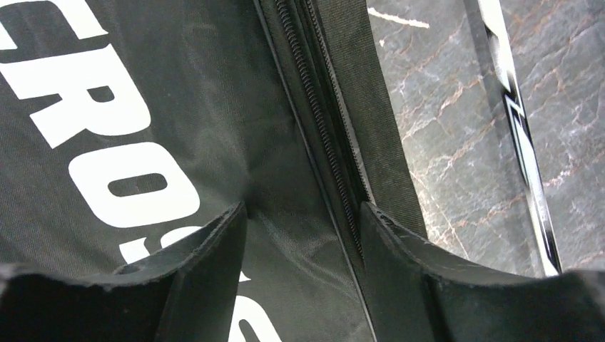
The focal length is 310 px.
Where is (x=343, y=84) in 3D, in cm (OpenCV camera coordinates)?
(1.6, -3.9, 13.7)

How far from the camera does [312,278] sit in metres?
0.160

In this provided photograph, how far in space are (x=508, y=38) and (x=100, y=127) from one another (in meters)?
0.189

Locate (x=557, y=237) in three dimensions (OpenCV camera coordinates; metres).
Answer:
(0.123, 0.032, 0.150)

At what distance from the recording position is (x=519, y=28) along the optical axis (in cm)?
13.1

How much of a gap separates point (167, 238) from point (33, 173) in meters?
0.072

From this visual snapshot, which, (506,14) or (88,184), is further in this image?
(88,184)

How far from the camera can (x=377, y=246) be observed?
11.6cm

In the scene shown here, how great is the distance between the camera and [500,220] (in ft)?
0.490

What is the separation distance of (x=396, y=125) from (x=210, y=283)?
4.00 inches

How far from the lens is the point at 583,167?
0.142m

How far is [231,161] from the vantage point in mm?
146

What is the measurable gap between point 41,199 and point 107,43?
87 millimetres

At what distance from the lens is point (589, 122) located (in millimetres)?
138

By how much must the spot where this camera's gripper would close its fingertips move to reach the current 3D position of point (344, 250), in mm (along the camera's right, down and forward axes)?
(21, 21, 5)

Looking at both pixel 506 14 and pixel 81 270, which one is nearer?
pixel 506 14

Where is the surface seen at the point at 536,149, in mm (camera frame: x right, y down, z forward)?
(106, -11, 142)

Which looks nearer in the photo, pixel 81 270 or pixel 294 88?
pixel 294 88

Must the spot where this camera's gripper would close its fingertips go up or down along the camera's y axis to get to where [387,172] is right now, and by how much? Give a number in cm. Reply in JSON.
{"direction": "up", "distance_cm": 1.9}

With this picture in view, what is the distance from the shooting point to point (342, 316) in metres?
0.165

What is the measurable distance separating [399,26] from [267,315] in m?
0.158

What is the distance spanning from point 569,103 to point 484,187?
51mm

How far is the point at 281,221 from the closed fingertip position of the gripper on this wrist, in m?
0.013

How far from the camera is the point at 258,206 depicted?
0.499 feet

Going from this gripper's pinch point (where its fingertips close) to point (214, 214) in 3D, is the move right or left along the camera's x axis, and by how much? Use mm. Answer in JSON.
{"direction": "left", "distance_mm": 45}
